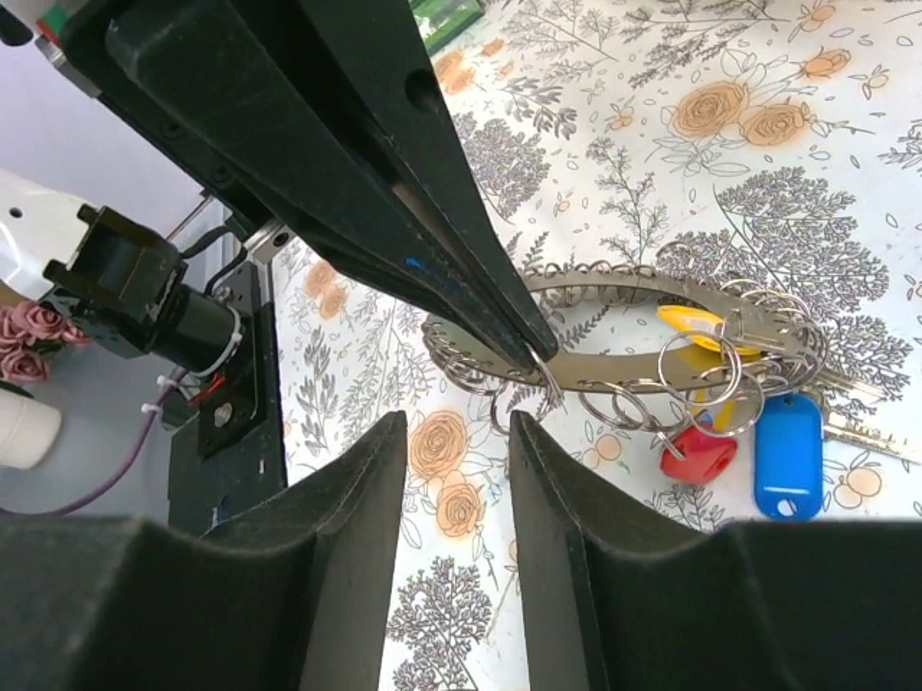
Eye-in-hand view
[request] After a vertical flip (top swapped with bottom), which half of the image would the red key seen at (709, 454) be in, left or right?
[reply] right
[request] If the photo were rotated 180 degrees, which side would the blue tag seen at (788, 428) end up on, left or right?
[reply] left
